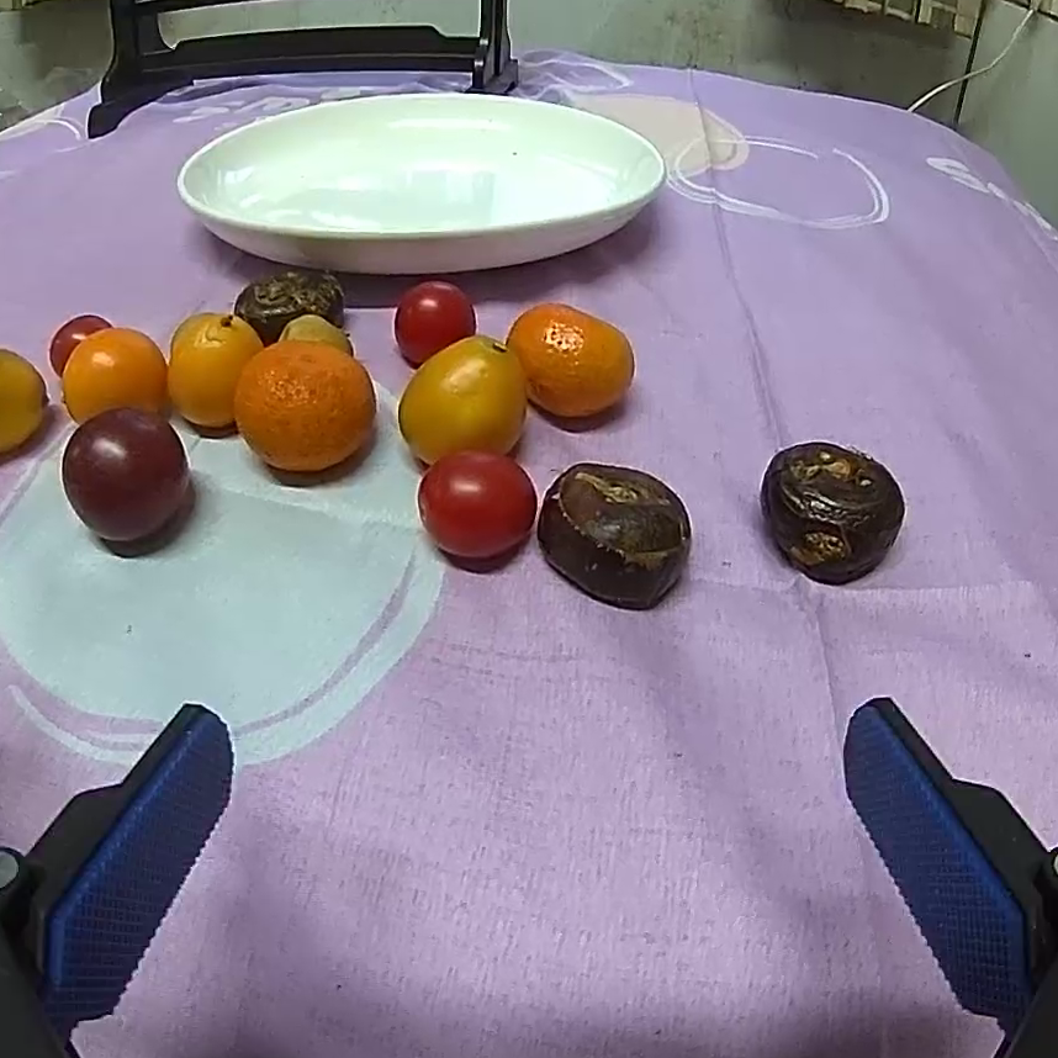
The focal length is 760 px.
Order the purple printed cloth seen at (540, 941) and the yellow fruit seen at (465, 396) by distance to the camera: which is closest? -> The nearer one is the purple printed cloth.
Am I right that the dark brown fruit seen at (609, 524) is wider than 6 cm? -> no
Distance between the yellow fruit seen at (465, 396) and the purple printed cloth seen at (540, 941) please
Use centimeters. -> About 14.3 cm apart.
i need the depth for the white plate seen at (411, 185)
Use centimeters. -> It's about 39.6 cm away.
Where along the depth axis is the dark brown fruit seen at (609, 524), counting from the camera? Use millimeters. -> Roughly 189 mm from the viewpoint.
